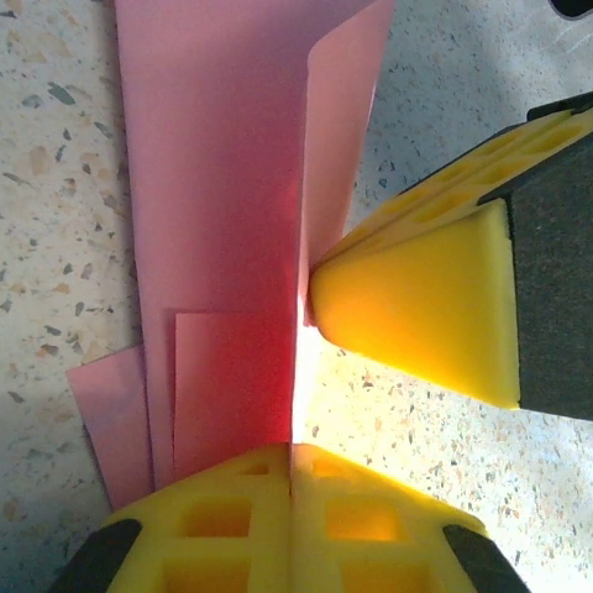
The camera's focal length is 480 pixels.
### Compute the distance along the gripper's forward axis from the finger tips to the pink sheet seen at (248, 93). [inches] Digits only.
2.2

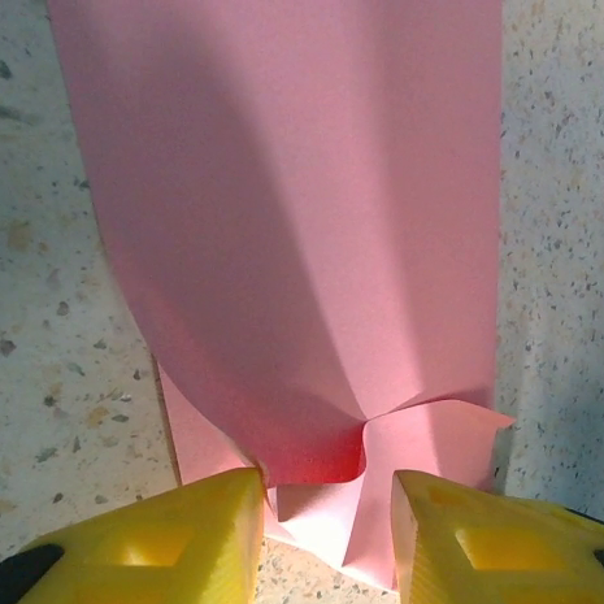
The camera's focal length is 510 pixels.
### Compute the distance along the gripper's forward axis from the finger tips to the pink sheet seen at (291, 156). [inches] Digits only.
1.4

